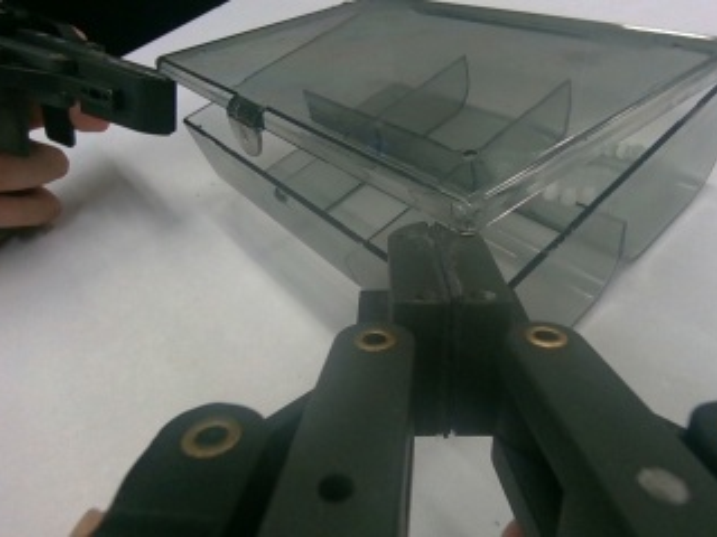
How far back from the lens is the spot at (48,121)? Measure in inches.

9.8in.

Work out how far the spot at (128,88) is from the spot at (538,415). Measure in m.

0.210m.

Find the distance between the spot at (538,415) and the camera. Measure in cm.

5.9cm.

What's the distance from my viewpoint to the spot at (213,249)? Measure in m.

0.232m.

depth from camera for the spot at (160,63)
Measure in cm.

24.3cm.

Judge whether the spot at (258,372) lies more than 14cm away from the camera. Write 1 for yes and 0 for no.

1

